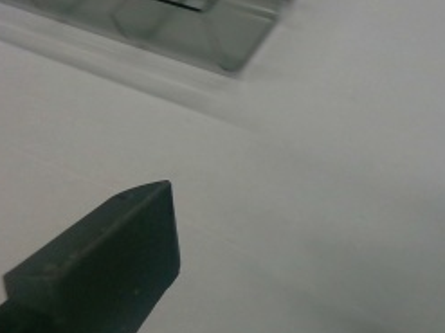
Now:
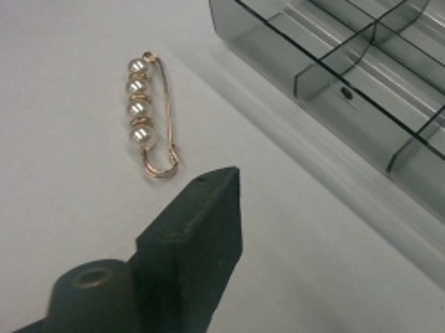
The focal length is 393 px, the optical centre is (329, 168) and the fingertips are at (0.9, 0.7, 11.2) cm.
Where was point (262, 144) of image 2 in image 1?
[27, 59]
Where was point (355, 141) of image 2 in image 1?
[102, 26]
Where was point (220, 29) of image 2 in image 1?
out of view
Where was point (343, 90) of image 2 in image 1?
out of view
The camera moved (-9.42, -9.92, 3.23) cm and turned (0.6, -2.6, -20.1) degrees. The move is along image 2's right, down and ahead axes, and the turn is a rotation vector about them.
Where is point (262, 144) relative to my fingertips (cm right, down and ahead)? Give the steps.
Match in image 1: (27, 59)
Lens distortion: small
Corrected for the turn = (27, 59) rotated by (-0.6, 2.6, 20.1) degrees = (108, -24)
Disparity in y = -24 - 144 = -168 px
Pixels from centre = -24 - 168 = -192 px
Depth = (focal length · move down - pixels from centre · move ahead) / disparity = (393 · (-9.92) - (-192) · 3.23) / (-168) = (-3898.56 - (-620.16)) / (-168) = -3278.4 / (-168) = 19.5 cm
Right of the camera = (x - centre x) · depth / focal length = (262 - 329) · 19.5 / 393 = -3.3 cm
Down from the camera = (y - centre y) · depth / focal length = (144 - 168) · 19.5 / 393 = -1.2 cm
Offset = (right, down, depth) - fingertips = (-3.3, -1.2, 19.5) - (0.9, 0.7, 11.2) = (-4.2, -1.9, 8.3) cm
If I closed now, would that point be between the fingertips? no
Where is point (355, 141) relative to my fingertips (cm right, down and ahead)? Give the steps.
Match in image 1: (102, 26)
Lens distortion: small
Corrected for the turn = (102, 26) rotated by (-0.6, 2.6, 20.1) degrees = (185, -31)
Disparity in y = -31 - 141 = -172 px
Pixels from centre = -31 - 168 = -199 px
Depth = (focal length · move down - pixels from centre · move ahead) / disparity = (393 · (-9.92) - (-199) · 3.23) / (-172) = (-3898.56 - (-642.77)) / (-172) = -3255.79 / (-172) = 18.9 cm
Right of the camera = (x - centre x) · depth / focal length = (355 - 329) · 18.9 / 393 = 1.3 cm
Down from the camera = (y - centre y) · depth / focal length = (141 - 168) · 18.9 / 393 = -1.3 cm
Offset = (right, down, depth) - fingertips = (1.3, -1.3, 18.9) - (0.9, 0.7, 11.2) = (0.4, -2.0, 7.7) cm
If I closed now, would that point be between the fingertips? no
